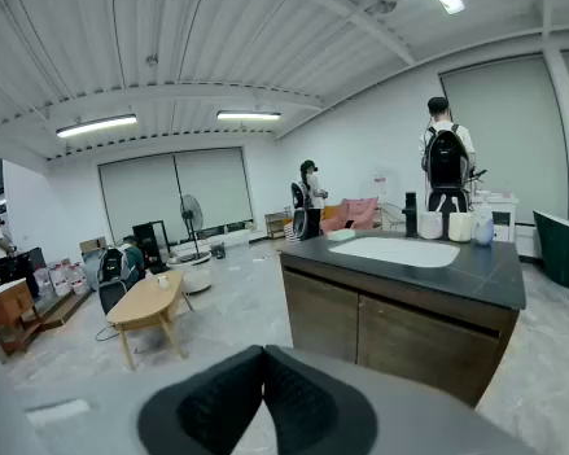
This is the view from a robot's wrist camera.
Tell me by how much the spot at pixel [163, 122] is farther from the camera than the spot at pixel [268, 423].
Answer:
Close to 251 cm.
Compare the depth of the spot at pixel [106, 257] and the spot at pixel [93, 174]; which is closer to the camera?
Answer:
It's the spot at pixel [106, 257].
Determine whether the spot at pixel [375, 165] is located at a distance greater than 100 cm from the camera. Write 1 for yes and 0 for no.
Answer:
1
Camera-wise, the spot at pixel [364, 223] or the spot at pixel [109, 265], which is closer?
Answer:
Pretty sure it's the spot at pixel [109, 265].
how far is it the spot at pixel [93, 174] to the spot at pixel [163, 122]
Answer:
Somewhere around 195 cm.
